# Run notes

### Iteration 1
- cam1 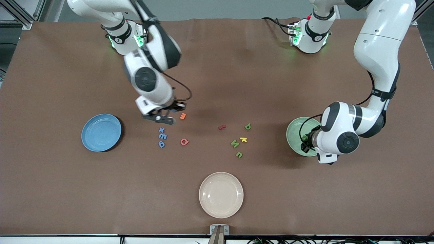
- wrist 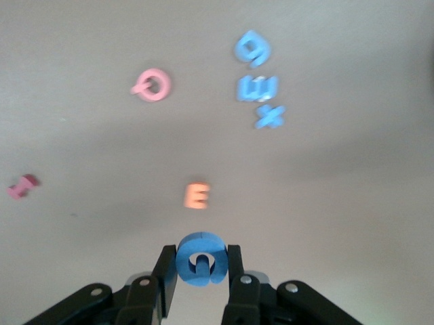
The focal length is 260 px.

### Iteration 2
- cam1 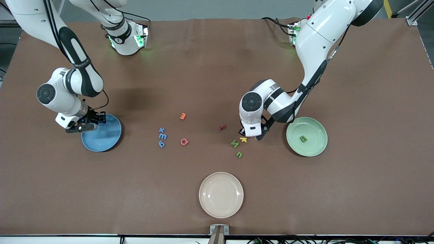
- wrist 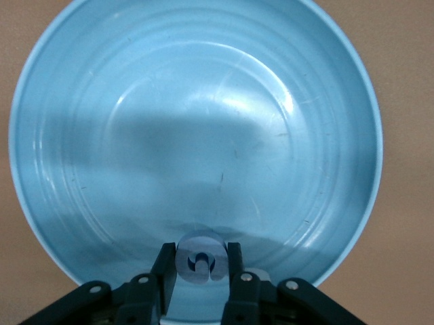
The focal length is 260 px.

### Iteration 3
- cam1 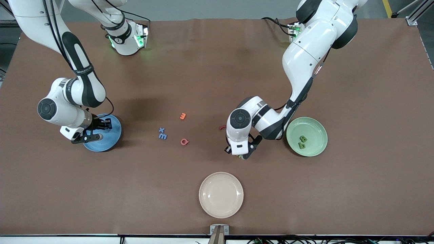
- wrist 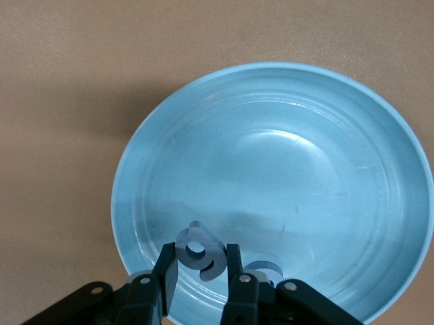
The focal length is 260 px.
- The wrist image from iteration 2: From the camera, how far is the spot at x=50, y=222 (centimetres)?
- 15.0 centimetres
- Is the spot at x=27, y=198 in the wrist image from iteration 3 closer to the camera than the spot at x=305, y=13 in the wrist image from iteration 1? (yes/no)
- yes
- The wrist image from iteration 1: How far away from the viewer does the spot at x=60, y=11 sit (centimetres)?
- 26.1 centimetres
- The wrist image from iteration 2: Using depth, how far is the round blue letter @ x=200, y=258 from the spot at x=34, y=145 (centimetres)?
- 11.0 centimetres
